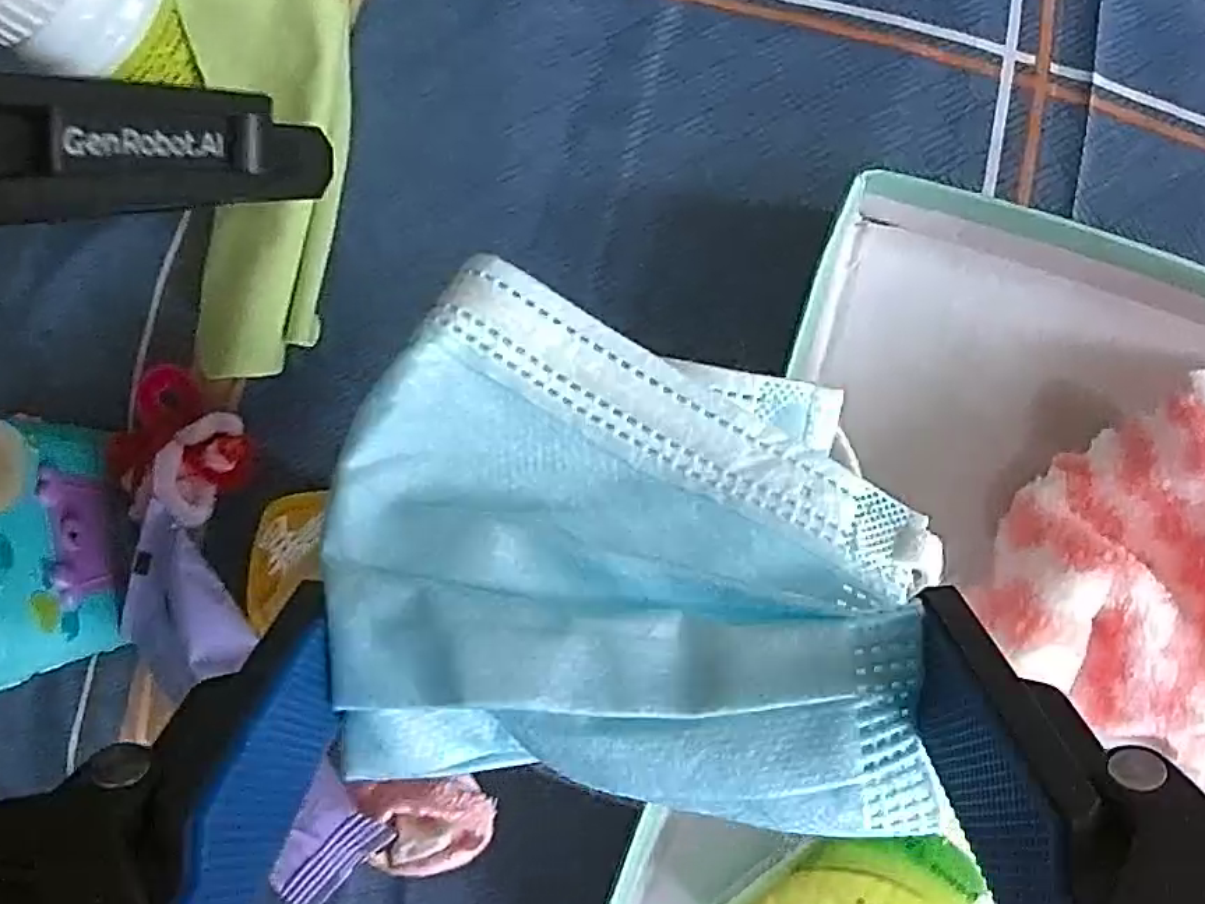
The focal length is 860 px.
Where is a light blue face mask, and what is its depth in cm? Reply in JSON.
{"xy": [606, 563], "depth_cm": 11.2}
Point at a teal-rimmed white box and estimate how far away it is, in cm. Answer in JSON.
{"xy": [979, 330], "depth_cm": 19.6}
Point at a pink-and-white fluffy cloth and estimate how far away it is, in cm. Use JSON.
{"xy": [1188, 570], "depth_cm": 14.7}
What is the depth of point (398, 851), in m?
0.17
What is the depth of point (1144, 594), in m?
0.14
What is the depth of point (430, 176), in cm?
23.3
